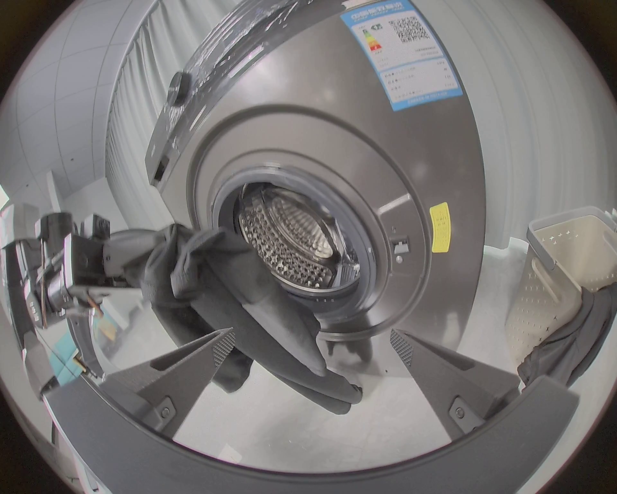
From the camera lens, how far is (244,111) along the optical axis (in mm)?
155

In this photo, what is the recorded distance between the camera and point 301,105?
13.4 centimetres

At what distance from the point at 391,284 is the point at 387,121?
0.643 ft

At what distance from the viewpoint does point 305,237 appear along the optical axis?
598 millimetres

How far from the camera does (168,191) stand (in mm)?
312

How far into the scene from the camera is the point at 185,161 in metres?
0.23

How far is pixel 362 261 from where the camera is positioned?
213 mm

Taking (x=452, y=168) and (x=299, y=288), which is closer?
(x=452, y=168)

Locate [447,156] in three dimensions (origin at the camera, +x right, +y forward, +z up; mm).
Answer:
(122, 109, 79)

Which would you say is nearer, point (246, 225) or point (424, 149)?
point (424, 149)

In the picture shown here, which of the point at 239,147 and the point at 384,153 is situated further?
the point at 239,147

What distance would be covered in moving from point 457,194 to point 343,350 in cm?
40.0

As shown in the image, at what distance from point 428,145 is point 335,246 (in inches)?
19.05

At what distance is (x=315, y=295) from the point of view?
15.85 inches

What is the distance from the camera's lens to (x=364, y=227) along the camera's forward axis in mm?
189

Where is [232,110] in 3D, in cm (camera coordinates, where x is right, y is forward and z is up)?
(-9.3, 15.7, 16.6)

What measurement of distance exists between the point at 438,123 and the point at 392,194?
0.261 ft

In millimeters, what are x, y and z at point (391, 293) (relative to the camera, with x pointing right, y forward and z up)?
(120, 223, -68)

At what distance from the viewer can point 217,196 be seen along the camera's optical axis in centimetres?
25.9

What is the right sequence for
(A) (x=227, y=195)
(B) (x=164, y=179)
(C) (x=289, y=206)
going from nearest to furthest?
1. (A) (x=227, y=195)
2. (B) (x=164, y=179)
3. (C) (x=289, y=206)

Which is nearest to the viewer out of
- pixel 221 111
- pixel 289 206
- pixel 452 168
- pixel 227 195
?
pixel 452 168

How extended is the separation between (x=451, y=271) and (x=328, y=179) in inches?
7.17

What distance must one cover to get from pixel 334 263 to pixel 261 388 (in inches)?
22.79
